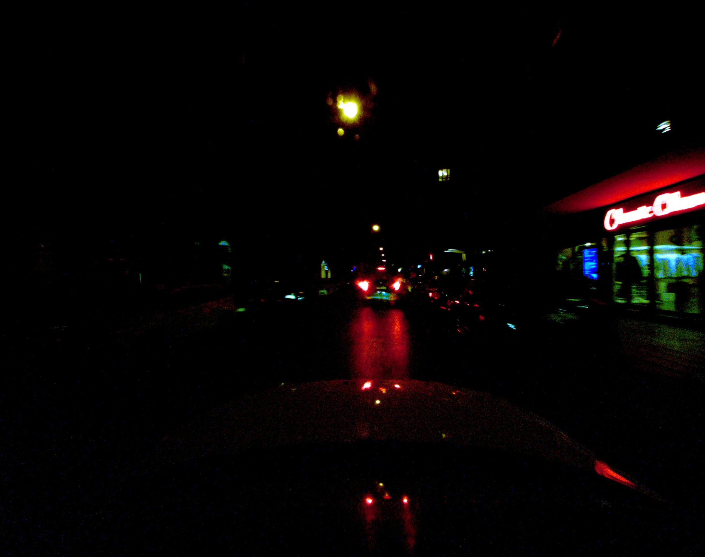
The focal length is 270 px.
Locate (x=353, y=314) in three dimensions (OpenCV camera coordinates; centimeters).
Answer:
(7, 137, 1017)

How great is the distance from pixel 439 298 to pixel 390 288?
182 inches

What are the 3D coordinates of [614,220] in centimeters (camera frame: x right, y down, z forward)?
(791, -170, 786)

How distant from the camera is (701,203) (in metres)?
5.67

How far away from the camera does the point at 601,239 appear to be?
865 centimetres

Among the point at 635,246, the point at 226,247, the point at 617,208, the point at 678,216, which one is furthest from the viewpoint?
the point at 226,247

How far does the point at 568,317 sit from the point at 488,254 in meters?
16.0

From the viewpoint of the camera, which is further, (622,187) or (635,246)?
(635,246)

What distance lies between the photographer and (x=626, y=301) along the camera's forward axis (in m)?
8.23

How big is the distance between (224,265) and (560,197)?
54.5 feet

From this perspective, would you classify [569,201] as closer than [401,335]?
No

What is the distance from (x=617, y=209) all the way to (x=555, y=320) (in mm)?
6671

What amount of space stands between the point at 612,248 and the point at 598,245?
194 cm

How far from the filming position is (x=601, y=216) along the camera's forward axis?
8.48 metres

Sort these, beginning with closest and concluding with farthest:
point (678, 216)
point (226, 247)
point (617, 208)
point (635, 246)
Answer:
point (678, 216) → point (617, 208) → point (635, 246) → point (226, 247)

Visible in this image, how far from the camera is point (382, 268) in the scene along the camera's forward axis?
13.6m

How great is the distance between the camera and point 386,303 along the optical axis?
530 inches

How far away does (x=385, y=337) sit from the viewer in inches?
264

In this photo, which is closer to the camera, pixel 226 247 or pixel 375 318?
pixel 375 318

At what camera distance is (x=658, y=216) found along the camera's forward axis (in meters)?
6.64

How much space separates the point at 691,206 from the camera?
19.2 ft

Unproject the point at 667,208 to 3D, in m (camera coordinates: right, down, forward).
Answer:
(7.78, -1.70, 6.39)

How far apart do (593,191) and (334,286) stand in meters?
18.9
